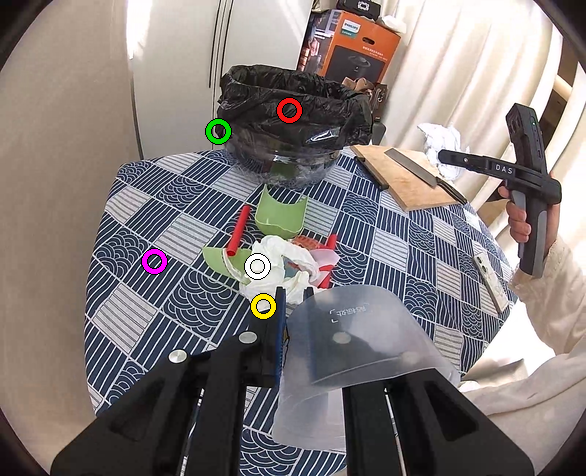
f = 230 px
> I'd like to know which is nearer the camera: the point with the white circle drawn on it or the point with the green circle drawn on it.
The point with the white circle drawn on it.
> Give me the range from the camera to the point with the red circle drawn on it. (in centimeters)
26.3 cm.
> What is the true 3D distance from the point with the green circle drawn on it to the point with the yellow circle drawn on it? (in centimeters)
30.5 cm.
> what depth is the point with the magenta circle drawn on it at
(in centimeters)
26.9 cm.
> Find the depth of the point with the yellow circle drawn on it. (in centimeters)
23.8 cm.
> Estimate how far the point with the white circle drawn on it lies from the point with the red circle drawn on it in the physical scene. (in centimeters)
20.3 cm.
